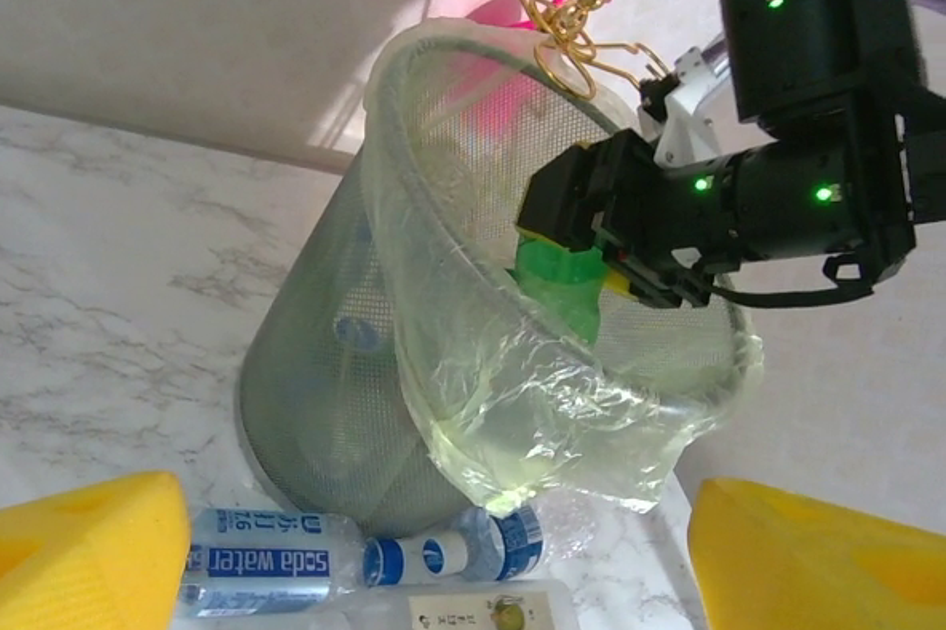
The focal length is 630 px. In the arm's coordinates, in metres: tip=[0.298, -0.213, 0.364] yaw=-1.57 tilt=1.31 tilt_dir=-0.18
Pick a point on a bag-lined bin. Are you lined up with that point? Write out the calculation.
Bag-lined bin: pixel (323, 363)
Going straight down, the gripper lands: below the picture
Error right in the picture: about 0.051 m
Error up in the picture: about 0.177 m
Picture right, in the arm's axes = (cos(yaw), sin(yaw)) = (cos(-1.57), sin(-1.57)) = (0.001, -1.000)
Picture up, in the arm's axes = (-sin(yaw), cos(yaw)) = (1.000, 0.001)
Move = error right * picture right + error up * picture up = 0.051 * (0.001, -1.000) + 0.177 * (1.000, 0.001) = (0.177, -0.051) m
New position = tip + move = (0.298, -0.213) + (0.177, -0.051) = (0.475, -0.264) m
Length of the move = sqrt(0.177^2 + (-0.051)^2) = 0.184 m
Lined up (within 0.02 m)? 0.184 >= 0.02, so no
